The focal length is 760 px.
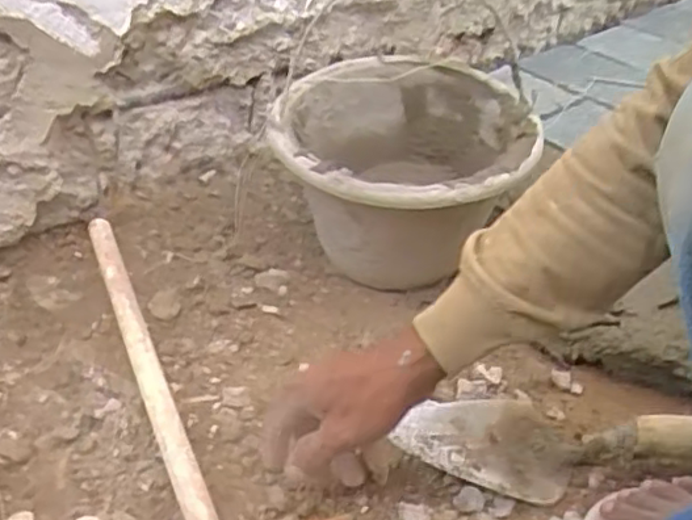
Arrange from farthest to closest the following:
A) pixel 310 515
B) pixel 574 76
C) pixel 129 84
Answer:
1. pixel 574 76
2. pixel 129 84
3. pixel 310 515

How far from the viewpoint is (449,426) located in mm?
601

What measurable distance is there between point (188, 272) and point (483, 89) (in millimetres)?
378

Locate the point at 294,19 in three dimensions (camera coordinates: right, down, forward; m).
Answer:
(-0.064, -0.302, 0.951)

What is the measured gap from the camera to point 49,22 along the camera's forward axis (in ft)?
2.41

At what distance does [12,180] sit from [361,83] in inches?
15.05

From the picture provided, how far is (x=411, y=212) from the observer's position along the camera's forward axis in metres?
0.68

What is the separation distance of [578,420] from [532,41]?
0.81m

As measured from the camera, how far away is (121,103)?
83.8 centimetres

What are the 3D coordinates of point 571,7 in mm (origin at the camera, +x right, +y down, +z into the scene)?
(391, -437, 1301)

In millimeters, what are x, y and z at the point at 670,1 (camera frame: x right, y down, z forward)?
(631, -502, 1458)

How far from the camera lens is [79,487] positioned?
61.6 centimetres

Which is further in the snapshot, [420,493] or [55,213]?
[55,213]

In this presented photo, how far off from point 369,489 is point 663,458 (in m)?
0.24

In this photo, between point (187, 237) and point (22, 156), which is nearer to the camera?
point (22, 156)

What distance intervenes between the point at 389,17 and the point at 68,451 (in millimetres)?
725

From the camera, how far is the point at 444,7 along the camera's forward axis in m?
1.15

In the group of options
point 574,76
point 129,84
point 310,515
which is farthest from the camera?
point 574,76

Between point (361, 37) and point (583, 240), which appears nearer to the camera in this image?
point (583, 240)

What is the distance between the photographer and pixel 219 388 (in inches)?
26.52

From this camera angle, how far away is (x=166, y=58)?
85.6 cm

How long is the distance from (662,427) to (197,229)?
0.53 m

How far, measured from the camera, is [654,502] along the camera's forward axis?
54.8 cm
